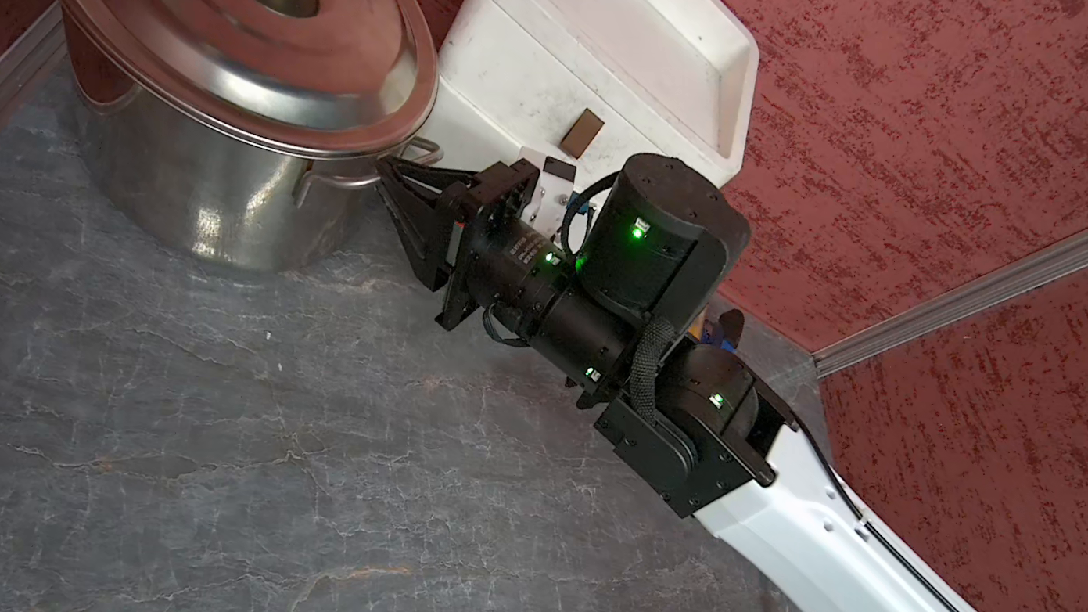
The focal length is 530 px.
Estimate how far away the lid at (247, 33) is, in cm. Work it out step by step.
Physical span: about 24.0 cm
Edges: (86, 33), (429, 33)
Apparent span = 429 - 86 = 343 px
Depth = focal length * physical span / apparent span = 530 * 24.0 / 343 = 37.1 cm
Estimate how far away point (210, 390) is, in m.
0.419
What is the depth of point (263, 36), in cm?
34.0
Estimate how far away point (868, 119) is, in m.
0.637
